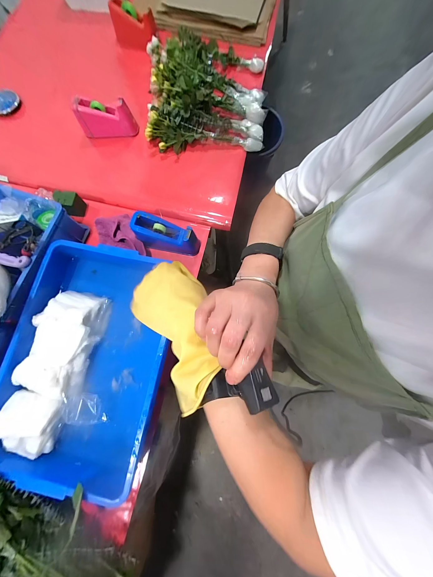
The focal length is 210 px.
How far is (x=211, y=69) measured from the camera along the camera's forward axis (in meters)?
0.84

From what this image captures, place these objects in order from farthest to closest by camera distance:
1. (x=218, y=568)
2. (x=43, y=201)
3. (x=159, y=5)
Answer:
(x=218, y=568)
(x=159, y=5)
(x=43, y=201)

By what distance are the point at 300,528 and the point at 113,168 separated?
42.69 inches

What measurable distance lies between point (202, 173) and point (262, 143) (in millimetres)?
239

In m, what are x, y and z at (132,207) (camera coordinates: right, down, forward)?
(-0.308, -0.298, 0.758)

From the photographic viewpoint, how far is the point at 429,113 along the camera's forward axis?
0.566ft

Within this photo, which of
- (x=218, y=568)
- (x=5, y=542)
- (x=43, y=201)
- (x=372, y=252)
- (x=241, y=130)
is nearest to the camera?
(x=372, y=252)

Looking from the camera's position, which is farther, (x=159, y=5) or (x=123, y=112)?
(x=159, y=5)

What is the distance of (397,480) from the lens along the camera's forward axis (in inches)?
6.60

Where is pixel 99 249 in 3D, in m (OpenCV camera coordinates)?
(-0.331, -0.111, 0.583)

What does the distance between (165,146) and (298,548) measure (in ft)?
3.34

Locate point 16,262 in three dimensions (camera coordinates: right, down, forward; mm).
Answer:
(-528, -69, 544)

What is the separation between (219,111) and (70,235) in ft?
2.33

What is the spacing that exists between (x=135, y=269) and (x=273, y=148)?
42.04 inches

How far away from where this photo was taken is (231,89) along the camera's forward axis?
75.9 cm

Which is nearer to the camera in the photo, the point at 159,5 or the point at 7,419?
the point at 7,419

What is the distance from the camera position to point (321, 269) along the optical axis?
0.841 ft

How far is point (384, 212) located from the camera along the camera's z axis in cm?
19.7

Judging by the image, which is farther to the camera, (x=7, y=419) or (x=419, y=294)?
(x=7, y=419)

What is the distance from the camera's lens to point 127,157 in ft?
2.74

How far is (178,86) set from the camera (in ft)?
2.40

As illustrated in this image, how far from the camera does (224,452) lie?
0.751ft

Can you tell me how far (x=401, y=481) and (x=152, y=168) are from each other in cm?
98.2
